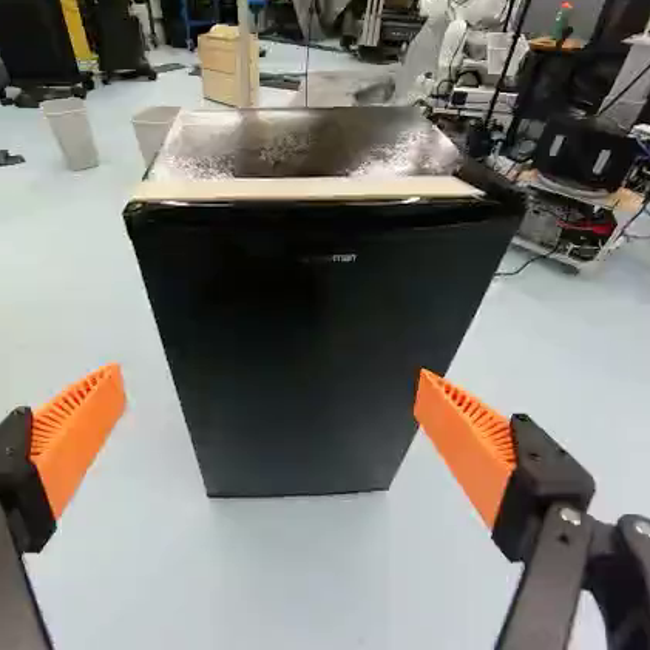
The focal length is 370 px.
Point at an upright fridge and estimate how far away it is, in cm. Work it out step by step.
Position in the image: (306, 349)
Edges: (150, 301), (480, 301)
Size in pixels = 480 − 150 = 330 px
Real size ≈ 45.9 cm
Distance = focal length × real size ÷ size in pixels = 370 × 45.9 ÷ 330 = 51.5 cm
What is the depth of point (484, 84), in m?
2.19
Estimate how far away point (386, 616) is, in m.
0.76
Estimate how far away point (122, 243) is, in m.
1.84
